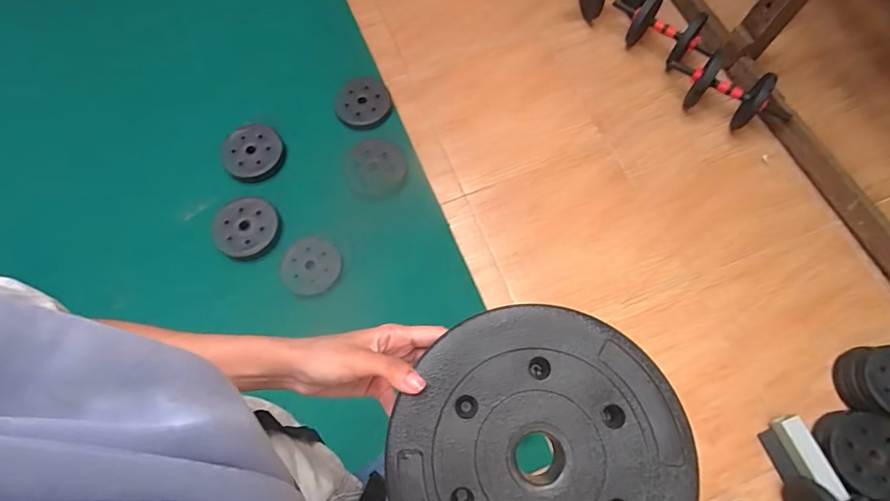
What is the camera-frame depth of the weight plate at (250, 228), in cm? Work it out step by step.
Edge pixels: (210, 228), (280, 228)
Physical size parallel to the image plane ≈ 20.0 cm
Size in the image = 280 − 210 = 70 px
Focal length ≈ 460 px
Depth = focal length × physical size ÷ size in the image = 460 × 20.0 ÷ 70 = 131.4 cm
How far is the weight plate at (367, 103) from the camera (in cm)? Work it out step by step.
Edge pixels: (333, 104), (392, 104)
Physical size parallel to the image plane ≈ 19.0 cm
Size in the image = 392 − 333 = 59 px
Depth = focal length × physical size ÷ size in the image = 460 × 19.0 ÷ 59 = 148.1 cm
